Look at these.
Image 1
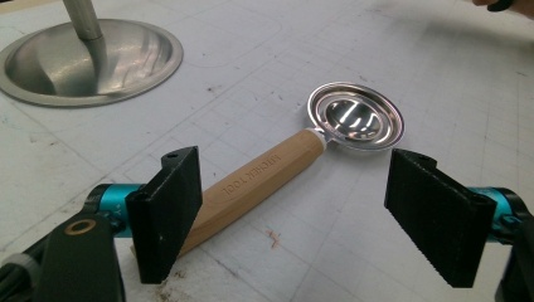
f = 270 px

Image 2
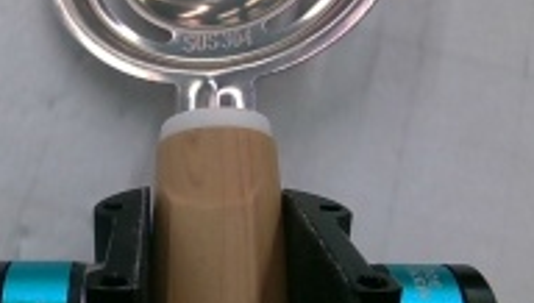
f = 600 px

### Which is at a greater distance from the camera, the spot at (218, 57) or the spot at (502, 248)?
the spot at (502, 248)

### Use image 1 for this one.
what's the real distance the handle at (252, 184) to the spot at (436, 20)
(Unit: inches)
approx. 16.8 inches

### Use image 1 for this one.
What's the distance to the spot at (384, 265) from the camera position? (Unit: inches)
approx. 5.5 inches

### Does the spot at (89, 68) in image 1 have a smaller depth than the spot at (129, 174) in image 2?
no

